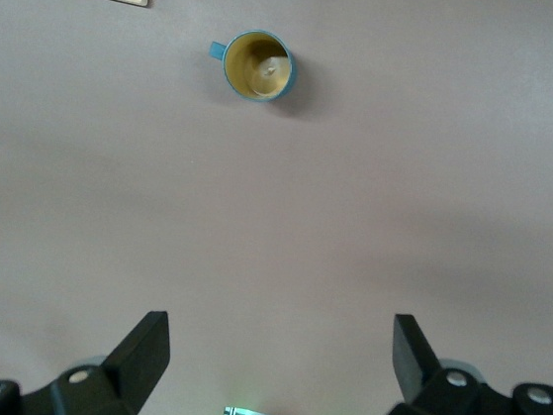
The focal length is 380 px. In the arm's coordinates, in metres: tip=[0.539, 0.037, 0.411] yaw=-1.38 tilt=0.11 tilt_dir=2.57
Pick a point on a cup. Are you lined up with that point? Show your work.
Cup: pixel (258, 62)
Where the gripper would land: (320, 170)
Gap right in the image ≈ -0.086 m
Gap up in the image ≈ 0.153 m
Image right, in the arm's axes = (cos(yaw), sin(yaw)) = (cos(-1.38), sin(-1.38)) = (0.190, -0.982)
Image up, in the arm's axes = (-sin(yaw), cos(yaw)) = (0.982, 0.190)
Move = gap right · image right + gap up · image up = -0.086 · (0.190, -0.982) + 0.153 · (0.982, 0.190) = (0.134, 0.114) m
Goal = tip + move = (0.539, 0.037) + (0.134, 0.114) = (0.673, 0.151) m
Distance to move = √(0.134² + 0.114²) = 0.176 m
Lined up (within 0.02 m)? 0.176 ≥ 0.02, so no
